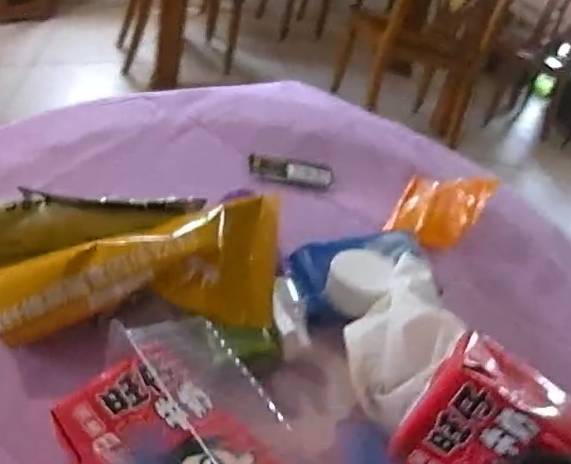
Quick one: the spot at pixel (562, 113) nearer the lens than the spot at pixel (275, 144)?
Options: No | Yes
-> No
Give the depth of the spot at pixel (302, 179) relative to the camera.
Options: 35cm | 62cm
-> 35cm
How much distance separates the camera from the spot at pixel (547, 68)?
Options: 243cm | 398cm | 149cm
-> 243cm
